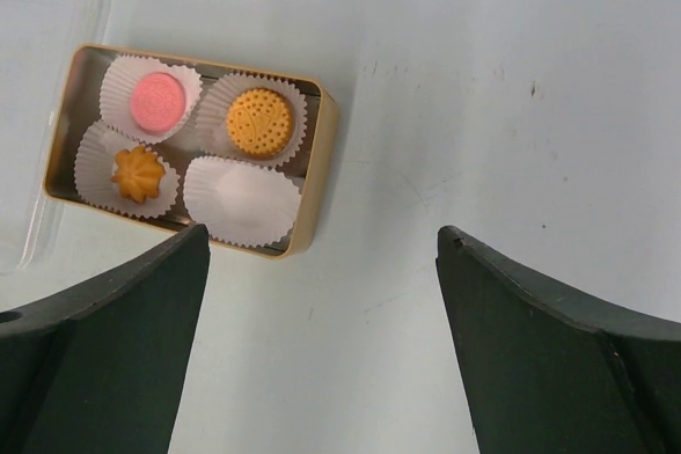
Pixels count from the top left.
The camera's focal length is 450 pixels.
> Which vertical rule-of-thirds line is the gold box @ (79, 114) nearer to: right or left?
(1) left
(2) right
1
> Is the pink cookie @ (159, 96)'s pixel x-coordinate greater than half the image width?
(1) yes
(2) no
2
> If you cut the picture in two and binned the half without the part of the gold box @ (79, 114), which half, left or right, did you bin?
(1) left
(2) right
2
